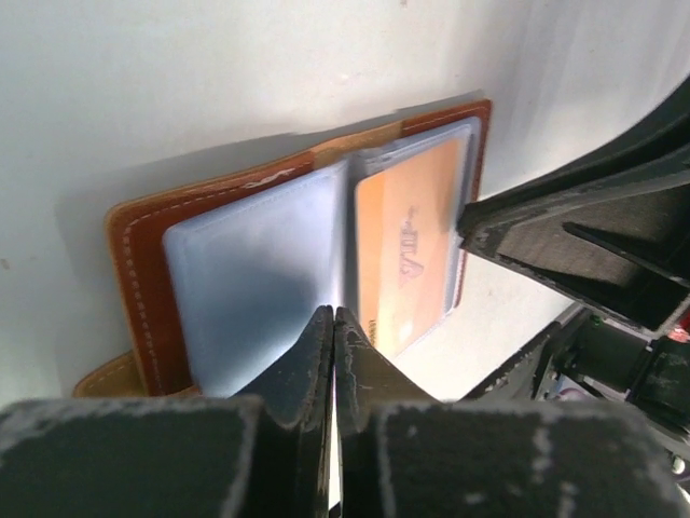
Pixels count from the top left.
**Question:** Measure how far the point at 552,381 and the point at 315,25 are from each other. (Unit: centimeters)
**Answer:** 46.2

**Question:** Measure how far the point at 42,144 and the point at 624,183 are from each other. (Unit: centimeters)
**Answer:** 17.4

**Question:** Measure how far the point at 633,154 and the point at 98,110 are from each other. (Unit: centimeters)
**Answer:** 18.8

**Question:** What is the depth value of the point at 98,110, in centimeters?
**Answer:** 9.1

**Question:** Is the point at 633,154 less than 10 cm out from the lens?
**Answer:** no

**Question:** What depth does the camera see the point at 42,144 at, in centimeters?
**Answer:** 8.6

